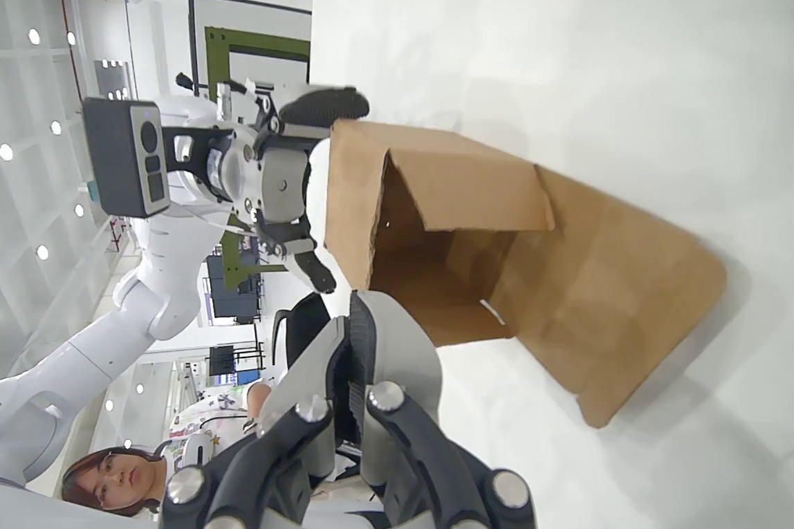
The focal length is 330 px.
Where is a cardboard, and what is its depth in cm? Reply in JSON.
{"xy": [440, 221], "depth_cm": 13.1}
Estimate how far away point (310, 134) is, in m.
0.211
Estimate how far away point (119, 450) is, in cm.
82.2
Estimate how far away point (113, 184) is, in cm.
18.7
